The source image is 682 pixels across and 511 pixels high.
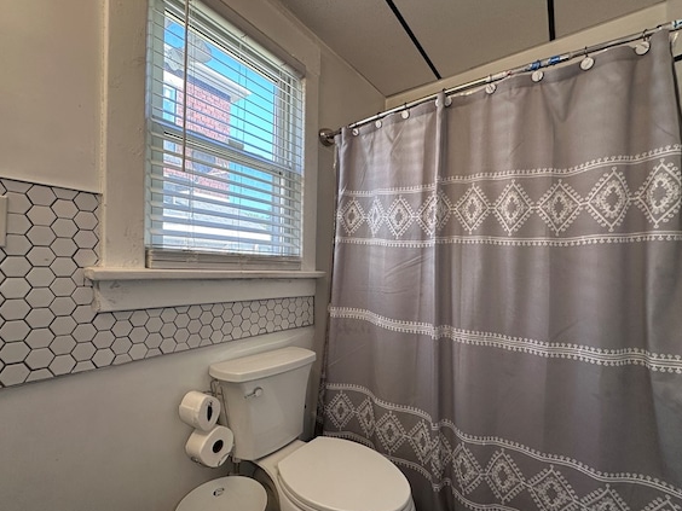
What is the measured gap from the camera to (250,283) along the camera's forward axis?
117 cm

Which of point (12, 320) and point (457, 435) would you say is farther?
point (457, 435)

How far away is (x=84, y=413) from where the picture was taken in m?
0.77

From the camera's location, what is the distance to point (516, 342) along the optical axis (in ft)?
3.39

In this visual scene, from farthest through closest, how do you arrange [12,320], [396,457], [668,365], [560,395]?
[396,457] > [560,395] > [668,365] > [12,320]

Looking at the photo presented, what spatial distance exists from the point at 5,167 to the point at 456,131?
4.48 ft

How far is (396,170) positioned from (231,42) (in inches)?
32.1

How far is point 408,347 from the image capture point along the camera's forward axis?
1.25 meters

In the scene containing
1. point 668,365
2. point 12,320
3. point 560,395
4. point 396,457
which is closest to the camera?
point 12,320

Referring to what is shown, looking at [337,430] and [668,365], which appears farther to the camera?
[337,430]

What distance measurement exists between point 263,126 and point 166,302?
82 centimetres

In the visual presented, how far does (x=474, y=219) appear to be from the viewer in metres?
1.14

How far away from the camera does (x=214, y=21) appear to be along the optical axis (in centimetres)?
111

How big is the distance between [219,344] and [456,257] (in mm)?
956

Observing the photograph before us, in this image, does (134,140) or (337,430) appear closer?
(134,140)

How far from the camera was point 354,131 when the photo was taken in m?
1.48

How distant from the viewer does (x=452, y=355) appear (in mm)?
1154

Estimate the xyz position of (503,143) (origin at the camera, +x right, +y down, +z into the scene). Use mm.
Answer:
(586, -401, 1104)

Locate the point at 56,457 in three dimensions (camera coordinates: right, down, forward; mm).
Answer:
(-724, 515, 721)

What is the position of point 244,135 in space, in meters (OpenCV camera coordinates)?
(-0.38, -0.47, 1.20)

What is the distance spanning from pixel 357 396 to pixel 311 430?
0.36 m

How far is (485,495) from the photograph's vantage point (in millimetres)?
1034

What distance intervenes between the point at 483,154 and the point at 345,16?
34.0 inches
